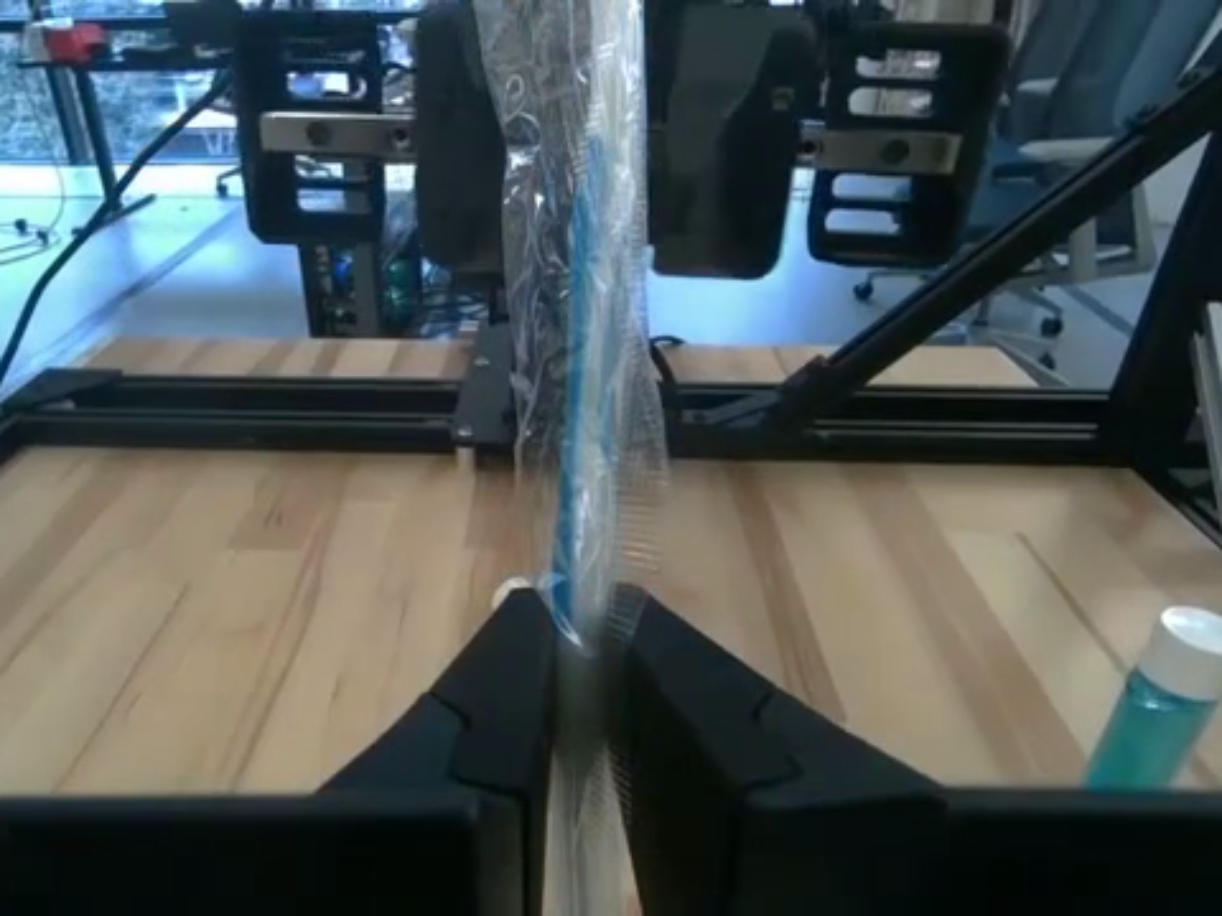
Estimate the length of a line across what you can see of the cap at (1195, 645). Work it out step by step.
Actual size ≈ 2.9 cm
Endpoints: (1170, 690), (1215, 613)
Size in the image = √((1215 − 1170)² + (690 − 613)²) = 89 px
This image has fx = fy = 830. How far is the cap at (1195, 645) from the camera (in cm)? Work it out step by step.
Distance from the camera = focal length × actual size / size in the image = 830 × 2.9 / 89 = 27.0 cm
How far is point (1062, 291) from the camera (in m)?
2.90
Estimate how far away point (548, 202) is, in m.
0.11
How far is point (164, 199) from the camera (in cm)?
423.3
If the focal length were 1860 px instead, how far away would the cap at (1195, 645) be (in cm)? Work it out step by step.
Distance from the camera = focal length × actual size / size in the image = 1860 × 2.9 / 89 = 60.6 cm
